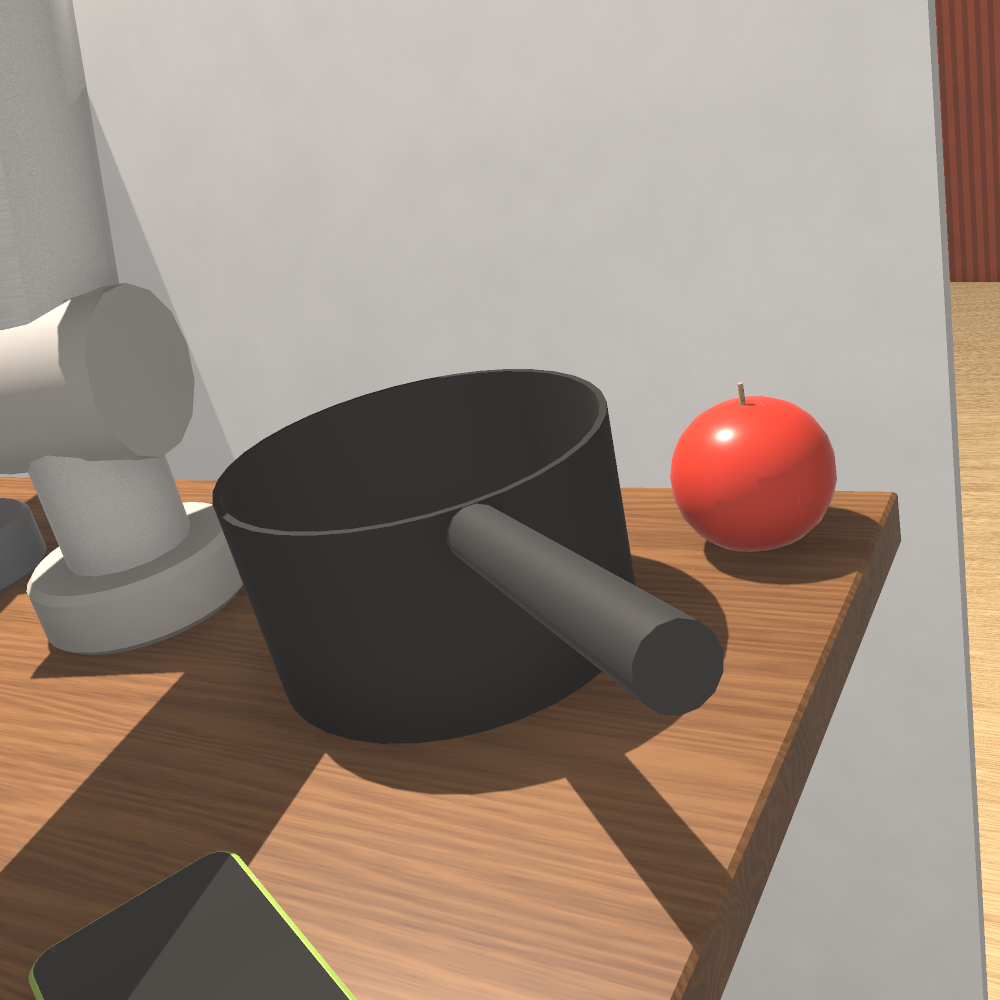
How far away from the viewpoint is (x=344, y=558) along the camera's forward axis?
1.314 ft

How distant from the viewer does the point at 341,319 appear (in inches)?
30.85

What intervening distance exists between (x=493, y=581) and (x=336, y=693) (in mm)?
123

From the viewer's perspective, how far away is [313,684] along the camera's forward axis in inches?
17.42

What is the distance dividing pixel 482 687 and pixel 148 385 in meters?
0.243

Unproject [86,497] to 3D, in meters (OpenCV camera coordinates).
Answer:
(-0.205, -0.001, 0.548)

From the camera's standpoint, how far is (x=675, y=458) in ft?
1.660

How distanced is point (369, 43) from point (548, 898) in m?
0.530

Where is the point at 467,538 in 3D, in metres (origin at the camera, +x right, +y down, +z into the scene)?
(-0.011, 0.013, 0.369)

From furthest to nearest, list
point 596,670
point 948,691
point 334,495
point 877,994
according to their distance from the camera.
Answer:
point 877,994, point 948,691, point 334,495, point 596,670

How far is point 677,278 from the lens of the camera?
651 mm

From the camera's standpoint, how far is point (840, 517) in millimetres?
527

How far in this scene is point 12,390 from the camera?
0.518 meters

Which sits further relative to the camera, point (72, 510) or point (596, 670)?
point (72, 510)

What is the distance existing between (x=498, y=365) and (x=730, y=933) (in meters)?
0.464

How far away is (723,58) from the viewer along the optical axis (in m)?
0.583

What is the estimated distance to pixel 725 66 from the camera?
0.584 m

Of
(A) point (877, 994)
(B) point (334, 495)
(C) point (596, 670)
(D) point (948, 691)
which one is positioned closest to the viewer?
(C) point (596, 670)

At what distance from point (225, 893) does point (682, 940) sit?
151 mm

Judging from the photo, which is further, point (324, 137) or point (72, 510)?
point (324, 137)

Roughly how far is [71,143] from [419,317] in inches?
10.70

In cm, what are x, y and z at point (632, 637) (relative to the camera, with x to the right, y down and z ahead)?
(2.9, 3.0, 23.9)
